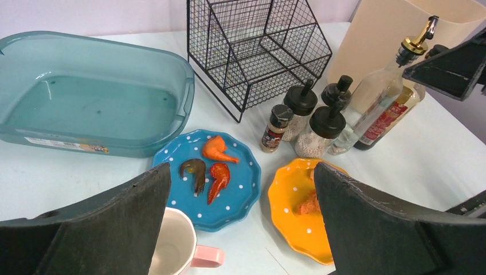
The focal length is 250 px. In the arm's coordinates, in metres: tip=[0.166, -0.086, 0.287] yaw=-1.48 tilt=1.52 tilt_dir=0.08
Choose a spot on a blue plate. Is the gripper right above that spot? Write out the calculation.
Blue plate: pixel (228, 209)
Where the gripper would land: (217, 246)
Offset right in the picture: about 0.020 m
Offset up in the picture: about 0.083 m
Picture right, in the arm's axes = (cos(yaw), sin(yaw)) = (cos(-1.48), sin(-1.48)) = (0.091, -0.996)
Picture up, in the arm's axes = (-sin(yaw), cos(yaw)) = (0.996, 0.091)
Move = offset right * picture right + offset up * picture up = 0.020 * (0.091, -0.996) + 0.083 * (0.996, 0.091) = (0.084, -0.012) m
Goal = tip + move = (0.166, -0.086) + (0.084, -0.012) = (0.250, -0.098) m
Length of the move = sqrt(0.084^2 + (-0.012)^2) = 0.085 m
Lined up (within 0.02 m)? 0.085 >= 0.02, so no
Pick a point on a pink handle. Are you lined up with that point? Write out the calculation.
Pink handle: pixel (208, 258)
Where the gripper would land: (217, 246)
Offset right in the picture: about -0.010 m
Offset up in the picture: about -0.013 m
Picture right, in the arm's axes = (cos(yaw), sin(yaw)) = (cos(-1.48), sin(-1.48)) = (0.091, -0.996)
Picture up, in the arm's axes = (-sin(yaw), cos(yaw)) = (0.996, 0.091)
Move = offset right * picture right + offset up * picture up = -0.010 * (0.091, -0.996) + (-0.013) * (0.996, 0.091) = (-0.014, 0.009) m
Goal = tip + move = (0.166, -0.086) + (-0.014, 0.009) = (0.152, -0.077) m
Length of the move = sqrt((-0.014)^2 + 0.009^2) = 0.017 m
Lined up (within 0.02 m)? 0.017 < 0.02, so yes
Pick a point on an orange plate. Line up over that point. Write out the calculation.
Orange plate: pixel (301, 228)
Where the gripper would land: (217, 246)
Offset right in the picture: about 0.147 m
Offset up in the picture: about 0.056 m
Picture right, in the arm's axes = (cos(yaw), sin(yaw)) = (cos(-1.48), sin(-1.48)) = (0.091, -0.996)
Picture up, in the arm's axes = (-sin(yaw), cos(yaw)) = (0.996, 0.091)
Move = offset right * picture right + offset up * picture up = 0.147 * (0.091, -0.996) + 0.056 * (0.996, 0.091) = (0.069, -0.141) m
Goal = tip + move = (0.166, -0.086) + (0.069, -0.141) = (0.235, -0.227) m
Length of the move = sqrt(0.069^2 + (-0.141)^2) = 0.157 m
Lined up before moving (within 0.02 m)? 0.157 >= 0.02, so no
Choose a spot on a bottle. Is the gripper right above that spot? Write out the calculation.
Bottle: pixel (380, 87)
Where the gripper would land: (217, 246)
Offset right in the picture: about 0.260 m
Offset up in the picture: about 0.252 m
Picture right, in the arm's axes = (cos(yaw), sin(yaw)) = (cos(-1.48), sin(-1.48)) = (0.091, -0.996)
Picture up, in the arm's axes = (-sin(yaw), cos(yaw)) = (0.996, 0.091)
Move = offset right * picture right + offset up * picture up = 0.260 * (0.091, -0.996) + 0.252 * (0.996, 0.091) = (0.275, -0.236) m
Goal = tip + move = (0.166, -0.086) + (0.275, -0.236) = (0.441, -0.322) m
Length of the move = sqrt(0.275^2 + (-0.236)^2) = 0.362 m
Lined up (within 0.02 m)? 0.362 >= 0.02, so no
